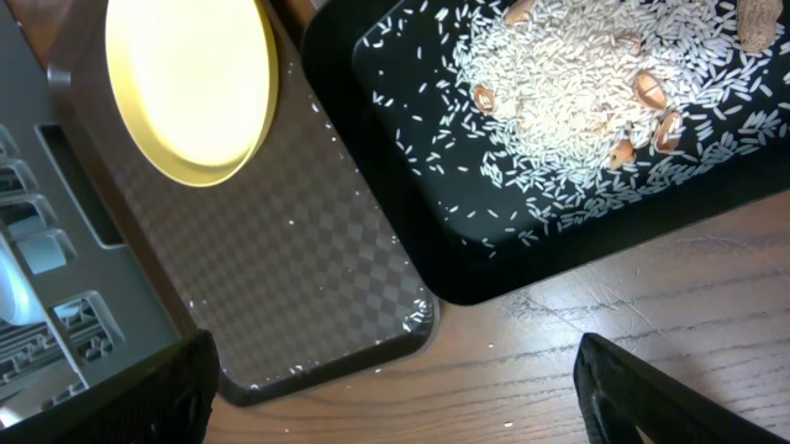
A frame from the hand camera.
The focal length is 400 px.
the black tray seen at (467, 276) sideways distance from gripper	right: 2 inches
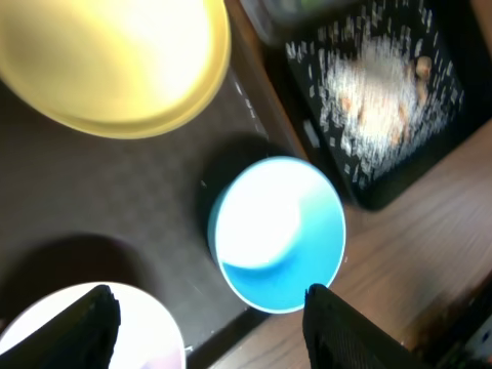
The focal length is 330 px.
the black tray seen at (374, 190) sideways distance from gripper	right: 7 inches
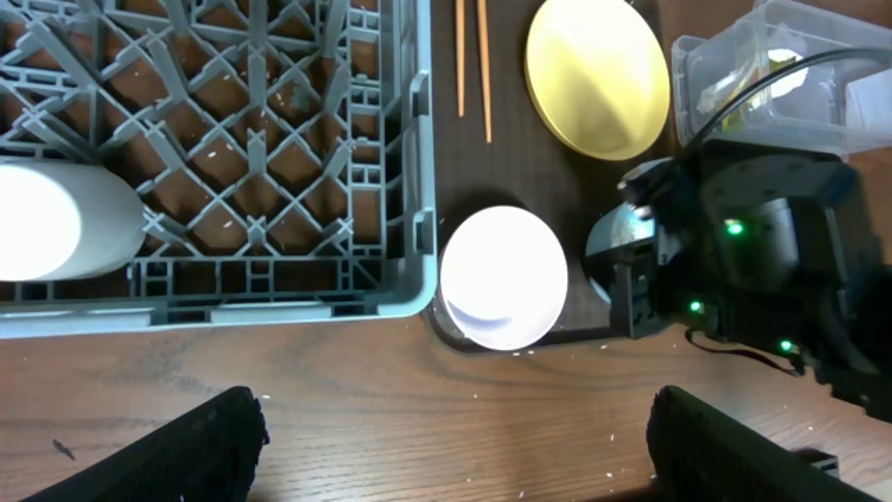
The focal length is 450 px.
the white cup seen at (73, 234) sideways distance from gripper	left: 7 inches
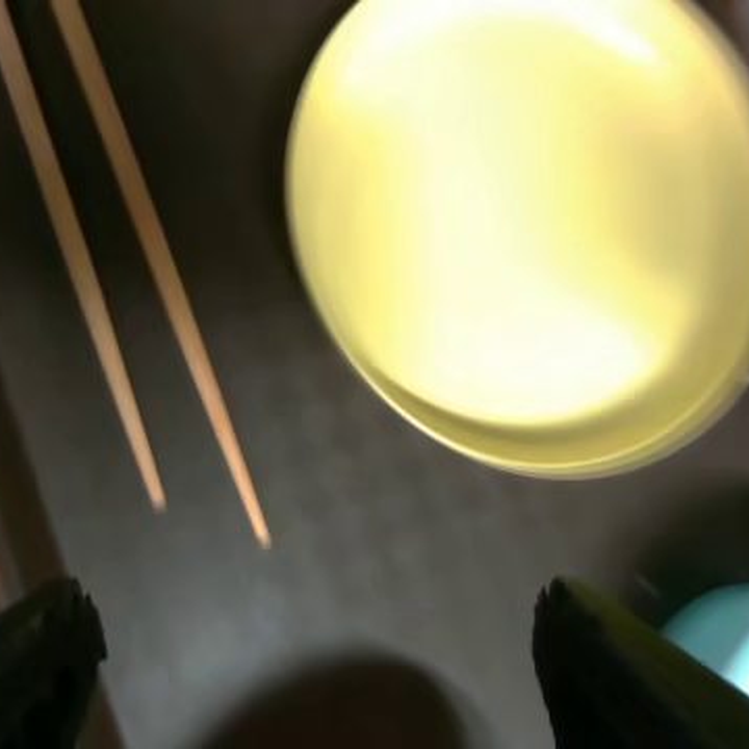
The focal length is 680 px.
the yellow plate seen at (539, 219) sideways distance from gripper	right: 3 inches
